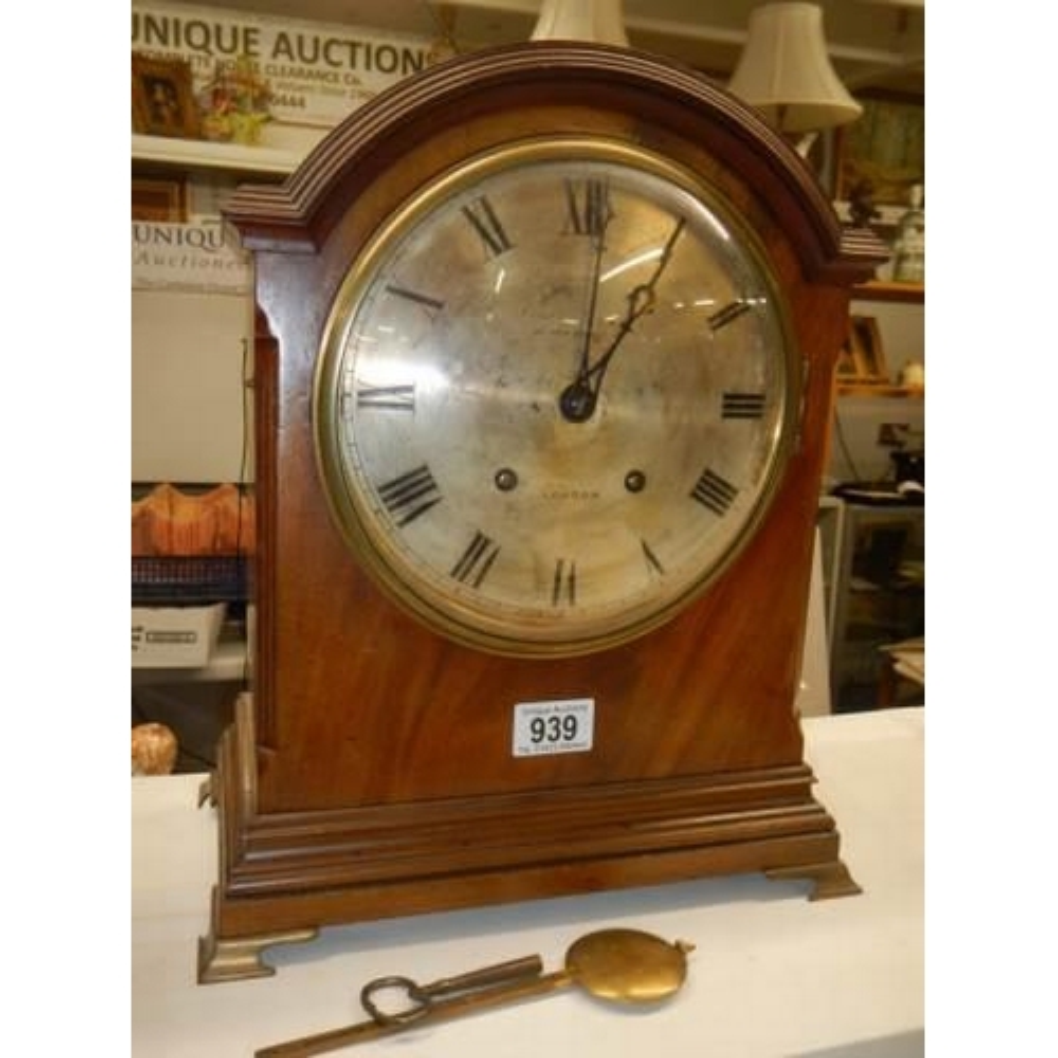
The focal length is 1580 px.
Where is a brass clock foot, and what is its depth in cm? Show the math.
Pixel: (242, 955)
Edge pixels: (199, 968), (318, 932)
Apparent span = sqrt((318 - 199)^2 + (968 - 932)^2) = 124 px
True span: about 5.3 cm
Depth = focal length * true span / apparent span = 1580 * 5.3 / 124 = 67.5 cm
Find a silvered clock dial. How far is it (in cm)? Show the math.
Pixel: (553, 398)
Edge pixels: (477, 644), (633, 149)
Apparent span = sqrt((633 - 477)^2 + (644 - 149)^2) = 519 px
True span: about 23.2 cm
Depth = focal length * true span / apparent span = 1580 * 23.2 / 519 = 70.6 cm
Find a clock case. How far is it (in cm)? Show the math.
Pixel: (434, 709)
Edge pixels: (460, 906), (587, 49)
Apparent span = sqrt((587 - 460)^2 + (906 - 49)^2) = 866 px
True span: about 39.2 cm
Depth = focal length * true span / apparent span = 1580 * 39.2 / 866 = 71.5 cm
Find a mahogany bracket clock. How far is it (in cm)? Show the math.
Pixel: (530, 500)
Edge pixels: (460, 906), (612, 49)
Apparent span = sqrt((612 - 460)^2 + (906 - 49)^2) = 870 px
True span: about 39.1 cm
Depth = focal length * true span / apparent span = 1580 * 39.1 / 870 = 71.0 cm
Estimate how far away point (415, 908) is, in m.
0.71
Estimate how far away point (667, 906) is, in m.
0.75
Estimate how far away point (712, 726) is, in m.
0.77
